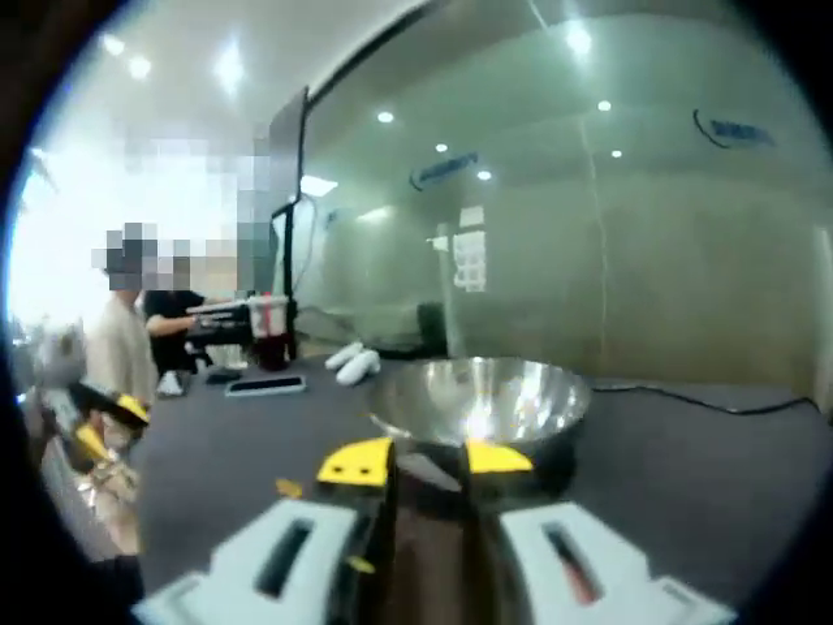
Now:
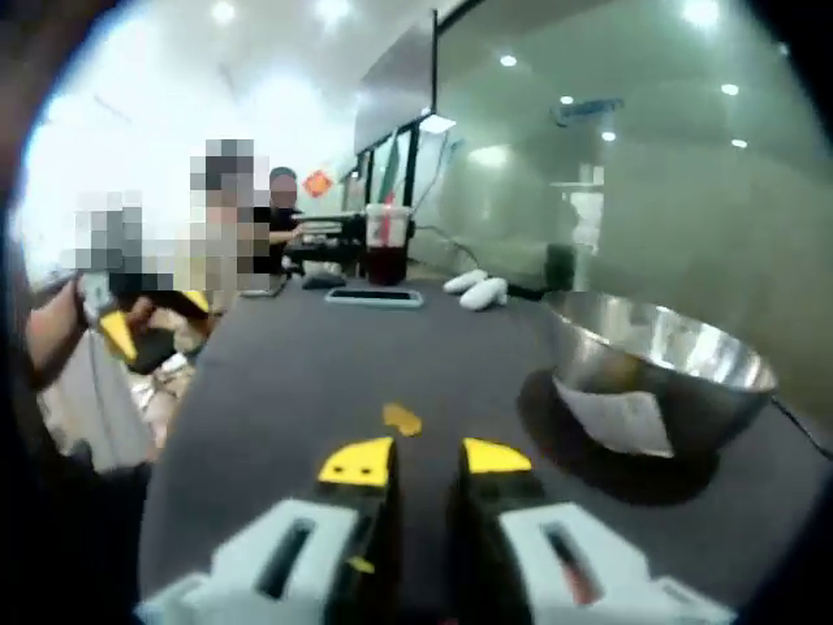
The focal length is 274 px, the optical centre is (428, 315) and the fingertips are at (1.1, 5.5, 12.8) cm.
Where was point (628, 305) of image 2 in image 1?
[450, 367]
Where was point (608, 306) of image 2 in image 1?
[431, 374]
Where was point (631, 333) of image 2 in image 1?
[460, 392]
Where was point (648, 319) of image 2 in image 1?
[474, 375]
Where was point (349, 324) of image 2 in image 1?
[245, 417]
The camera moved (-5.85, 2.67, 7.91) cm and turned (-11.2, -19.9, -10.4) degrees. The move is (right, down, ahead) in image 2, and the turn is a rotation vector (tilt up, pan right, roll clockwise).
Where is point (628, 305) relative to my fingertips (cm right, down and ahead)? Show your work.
Same point in image 1: (450, 367)
Lens distortion: too large to triangulate
Depth by eye ~ 20.7 cm
Right of the camera ~ 18.7 cm
Down from the camera ~ -1.0 cm
Offset = (right, down, depth) - fingertips = (18.7, -1.0, 20.7) - (1.1, 5.5, 12.8) = (17.6, -6.5, 7.9) cm
Between the fingers? no
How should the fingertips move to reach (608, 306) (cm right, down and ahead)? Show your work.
Same point in image 1: (431, 374)
Lens distortion: too large to triangulate
Depth by eye ~ 21.1 cm
Right of the camera ~ 16.4 cm
Down from the camera ~ -0.8 cm
Offset = (right, down, depth) - fingertips = (16.4, -0.8, 21.1) - (1.1, 5.5, 12.8) = (15.3, -6.3, 8.3) cm
Between the fingers? no
